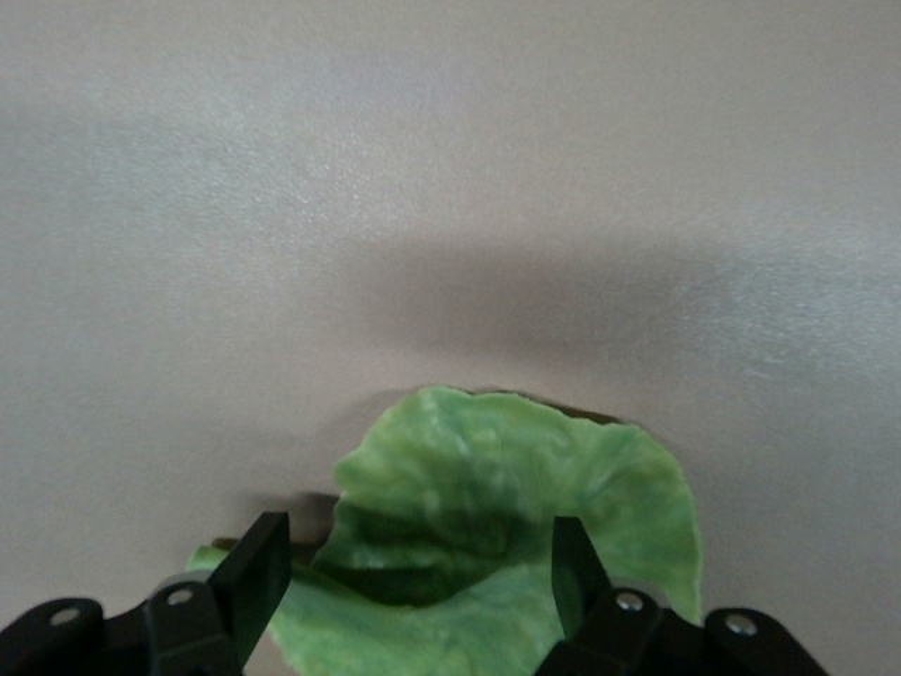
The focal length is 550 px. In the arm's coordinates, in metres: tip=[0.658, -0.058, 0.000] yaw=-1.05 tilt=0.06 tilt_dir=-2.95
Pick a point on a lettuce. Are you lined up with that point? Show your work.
Lettuce: at (493, 535)
Where the gripper would land: (420, 550)
Error right in the image ≈ 0.021 m
Error up in the image ≈ 0.007 m
Image right, in the arm's axes = (cos(yaw), sin(yaw)) = (cos(-1.05), sin(-1.05)) = (0.498, -0.867)
Image up, in the arm's axes = (-sin(yaw), cos(yaw)) = (0.867, 0.498)
Move = error right × image right + error up × image up = 0.021 × (0.498, -0.867) + 0.007 × (0.867, 0.498) = (0.017, -0.015) m
Target = tip + move = (0.658, -0.058) + (0.017, -0.015) = (0.675, -0.073) m
Length of the move = √(0.017² + (-0.015)²) = 0.023 m
Lined up (within 0.02 m)? 0.023 ≥ 0.02, so no
